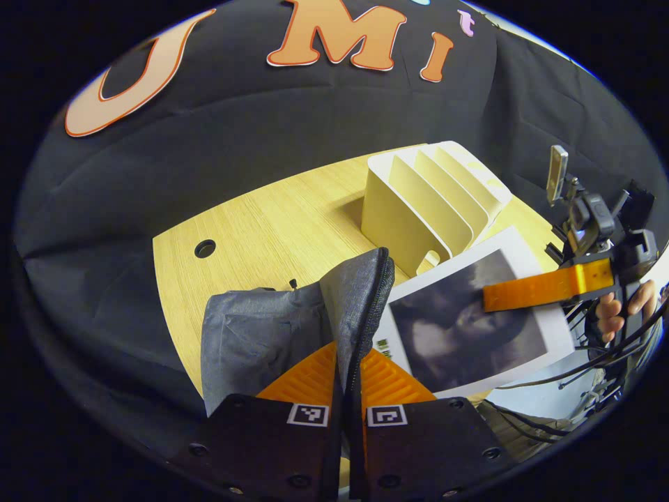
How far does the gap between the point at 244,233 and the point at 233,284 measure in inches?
5.90

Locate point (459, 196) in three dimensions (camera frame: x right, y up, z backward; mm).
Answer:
(267, 136, -413)

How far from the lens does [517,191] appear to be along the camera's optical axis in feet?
3.03

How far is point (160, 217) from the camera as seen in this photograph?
0.45 metres

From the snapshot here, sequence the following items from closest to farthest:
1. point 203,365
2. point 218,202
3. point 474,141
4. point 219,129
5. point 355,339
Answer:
point 355,339 → point 203,365 → point 219,129 → point 218,202 → point 474,141

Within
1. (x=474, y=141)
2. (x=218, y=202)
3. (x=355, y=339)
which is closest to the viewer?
(x=355, y=339)

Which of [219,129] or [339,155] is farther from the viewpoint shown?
[339,155]

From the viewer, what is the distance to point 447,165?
0.47 m

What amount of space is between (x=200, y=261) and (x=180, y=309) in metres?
0.13

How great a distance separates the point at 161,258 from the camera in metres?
0.44

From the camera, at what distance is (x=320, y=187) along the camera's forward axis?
0.60 m

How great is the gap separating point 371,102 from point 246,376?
2.553 ft

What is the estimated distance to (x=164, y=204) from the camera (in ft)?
1.41

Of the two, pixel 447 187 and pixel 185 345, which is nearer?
pixel 185 345

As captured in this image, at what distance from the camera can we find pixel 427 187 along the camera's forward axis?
38.2cm

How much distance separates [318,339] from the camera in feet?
1.03

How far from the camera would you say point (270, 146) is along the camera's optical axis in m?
0.49

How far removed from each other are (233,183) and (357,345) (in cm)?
56.0

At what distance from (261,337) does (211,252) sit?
26.7cm

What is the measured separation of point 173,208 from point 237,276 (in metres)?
0.29

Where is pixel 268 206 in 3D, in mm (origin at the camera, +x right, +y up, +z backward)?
(-171, 132, -551)

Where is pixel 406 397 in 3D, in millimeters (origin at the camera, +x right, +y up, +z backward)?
(30, -71, -72)
